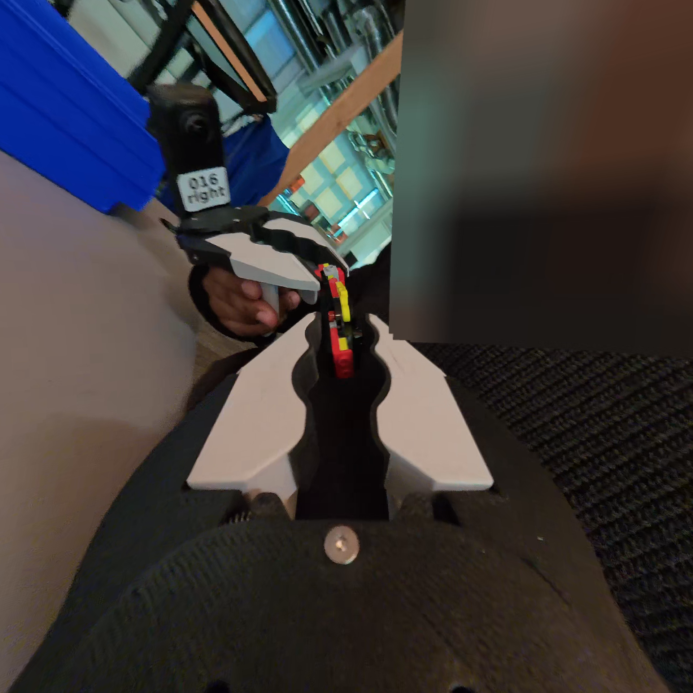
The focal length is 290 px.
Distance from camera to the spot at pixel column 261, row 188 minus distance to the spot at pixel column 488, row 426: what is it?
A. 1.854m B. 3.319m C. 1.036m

A.

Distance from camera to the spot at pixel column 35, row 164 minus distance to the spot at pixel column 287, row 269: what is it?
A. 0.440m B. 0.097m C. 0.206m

B.

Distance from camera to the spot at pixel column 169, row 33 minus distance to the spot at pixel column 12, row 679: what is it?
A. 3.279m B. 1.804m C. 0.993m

C.

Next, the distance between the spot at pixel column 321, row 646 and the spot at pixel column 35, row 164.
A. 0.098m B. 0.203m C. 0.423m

C.

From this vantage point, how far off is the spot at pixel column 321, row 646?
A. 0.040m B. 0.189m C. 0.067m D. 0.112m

A.

